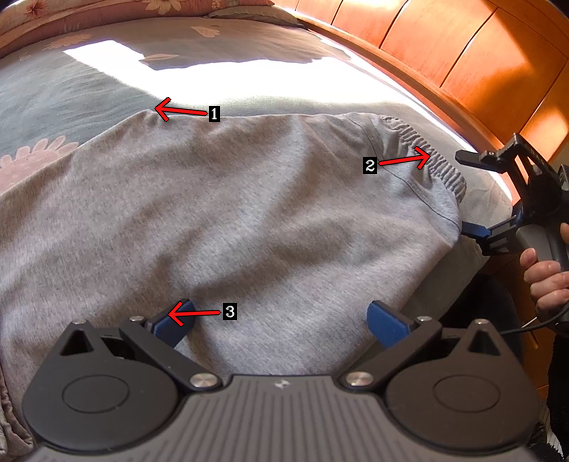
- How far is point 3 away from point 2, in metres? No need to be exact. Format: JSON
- {"value_m": 0.32}
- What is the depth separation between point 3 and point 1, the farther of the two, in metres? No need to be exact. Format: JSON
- {"value_m": 0.14}
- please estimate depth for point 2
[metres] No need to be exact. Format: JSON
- {"value_m": 0.28}
